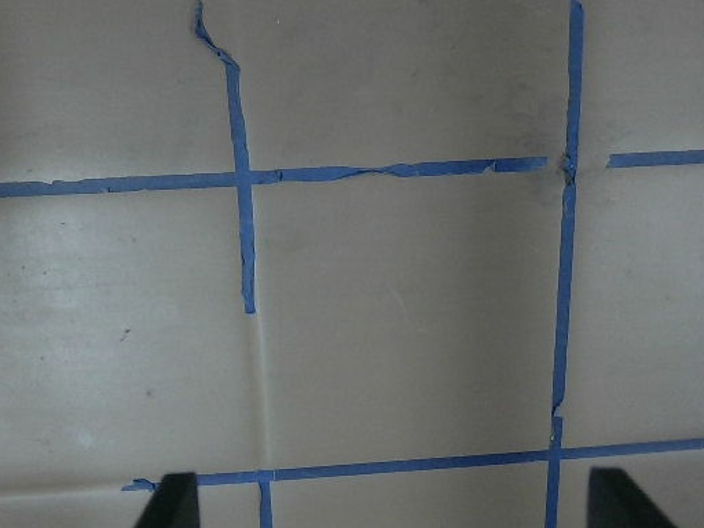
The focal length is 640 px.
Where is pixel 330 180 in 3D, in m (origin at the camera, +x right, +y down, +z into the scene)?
(-0.015, -0.059, 0.452)

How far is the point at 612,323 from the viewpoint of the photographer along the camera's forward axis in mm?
497

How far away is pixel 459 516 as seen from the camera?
1.749 feet

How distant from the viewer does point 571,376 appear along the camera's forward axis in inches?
19.94

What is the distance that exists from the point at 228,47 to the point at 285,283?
0.559 ft

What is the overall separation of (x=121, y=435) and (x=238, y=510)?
11.2 cm

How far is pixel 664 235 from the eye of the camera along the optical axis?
48.1 centimetres

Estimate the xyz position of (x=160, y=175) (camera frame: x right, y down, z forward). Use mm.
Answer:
(-134, -62, 443)

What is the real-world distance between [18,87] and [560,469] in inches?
19.70

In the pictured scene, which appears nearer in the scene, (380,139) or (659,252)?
(380,139)

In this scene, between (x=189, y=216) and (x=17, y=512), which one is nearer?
(x=189, y=216)

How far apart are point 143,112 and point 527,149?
27.0 cm

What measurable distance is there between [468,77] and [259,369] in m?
0.263

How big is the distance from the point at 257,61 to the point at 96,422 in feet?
0.974

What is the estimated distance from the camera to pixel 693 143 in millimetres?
464

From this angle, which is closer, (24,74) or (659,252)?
(24,74)

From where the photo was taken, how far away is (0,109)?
42.4 cm

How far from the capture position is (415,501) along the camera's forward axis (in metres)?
0.526

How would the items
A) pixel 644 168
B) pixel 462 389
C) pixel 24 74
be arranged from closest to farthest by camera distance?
1. pixel 24 74
2. pixel 644 168
3. pixel 462 389

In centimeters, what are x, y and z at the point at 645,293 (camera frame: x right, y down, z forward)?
(22.7, 2.3, 49.3)

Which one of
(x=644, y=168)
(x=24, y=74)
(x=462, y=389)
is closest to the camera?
(x=24, y=74)

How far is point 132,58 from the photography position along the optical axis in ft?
1.382

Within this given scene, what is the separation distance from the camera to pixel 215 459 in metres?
0.504
